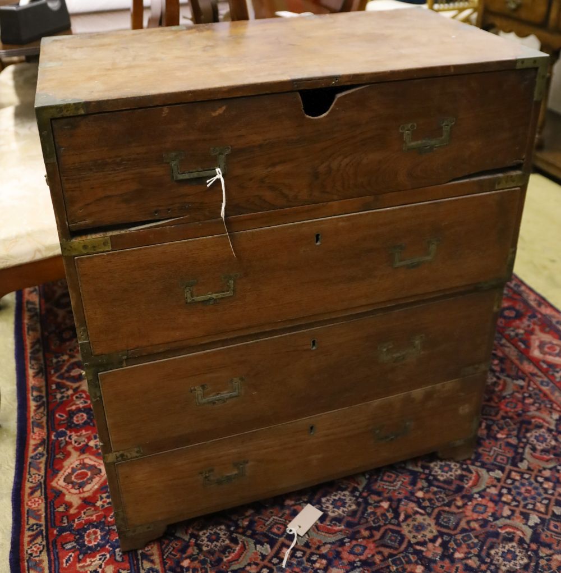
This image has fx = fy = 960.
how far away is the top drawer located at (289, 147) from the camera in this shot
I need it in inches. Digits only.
60.3
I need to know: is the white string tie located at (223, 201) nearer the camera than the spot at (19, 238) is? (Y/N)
Y
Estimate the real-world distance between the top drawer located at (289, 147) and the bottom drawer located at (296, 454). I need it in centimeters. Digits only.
63.3
